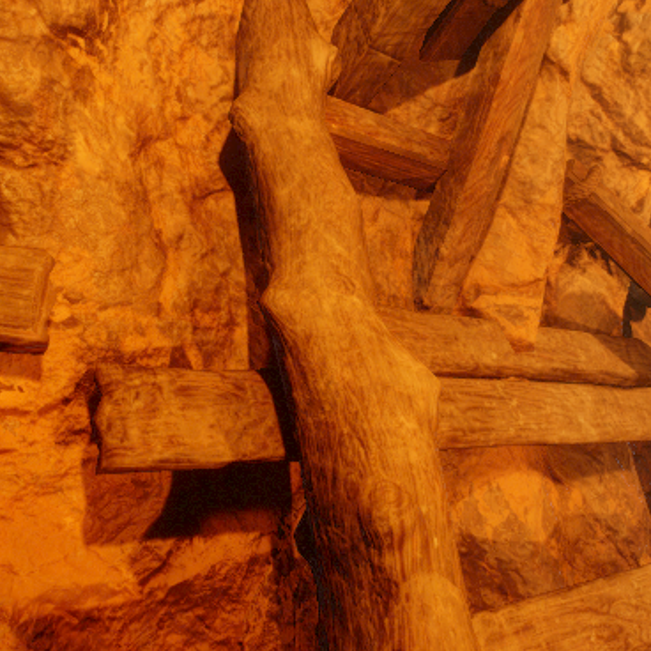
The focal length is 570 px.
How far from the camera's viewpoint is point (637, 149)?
9.10ft

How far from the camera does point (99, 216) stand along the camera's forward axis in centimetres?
150

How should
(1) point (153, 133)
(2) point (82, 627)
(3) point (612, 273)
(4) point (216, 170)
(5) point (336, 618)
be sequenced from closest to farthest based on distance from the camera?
(5) point (336, 618), (2) point (82, 627), (1) point (153, 133), (4) point (216, 170), (3) point (612, 273)

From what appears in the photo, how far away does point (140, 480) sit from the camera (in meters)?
1.54

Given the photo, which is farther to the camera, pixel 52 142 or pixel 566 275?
pixel 566 275

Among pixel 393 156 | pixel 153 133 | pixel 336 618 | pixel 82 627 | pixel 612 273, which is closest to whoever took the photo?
pixel 336 618

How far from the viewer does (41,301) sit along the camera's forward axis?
4.30 ft

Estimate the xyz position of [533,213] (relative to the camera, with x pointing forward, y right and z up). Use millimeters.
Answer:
(2368, 883, 483)

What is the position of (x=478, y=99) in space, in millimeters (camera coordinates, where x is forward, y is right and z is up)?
(2091, 582, 861)

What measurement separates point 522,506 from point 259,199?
152cm

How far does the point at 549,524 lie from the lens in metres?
2.30

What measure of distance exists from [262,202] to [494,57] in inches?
42.8

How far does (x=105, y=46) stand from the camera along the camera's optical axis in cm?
156

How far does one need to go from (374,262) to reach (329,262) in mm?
771

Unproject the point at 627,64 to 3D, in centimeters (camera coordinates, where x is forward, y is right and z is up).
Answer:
(258, 142, 123)

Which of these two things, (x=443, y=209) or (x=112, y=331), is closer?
(x=112, y=331)

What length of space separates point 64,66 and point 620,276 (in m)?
2.68

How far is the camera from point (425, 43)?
2120mm

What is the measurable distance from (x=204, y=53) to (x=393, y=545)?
1.67 m

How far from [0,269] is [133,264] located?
351mm

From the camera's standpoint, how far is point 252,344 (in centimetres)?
188

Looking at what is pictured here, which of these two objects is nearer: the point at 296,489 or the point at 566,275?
the point at 296,489

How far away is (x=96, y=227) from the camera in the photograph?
1.49 metres
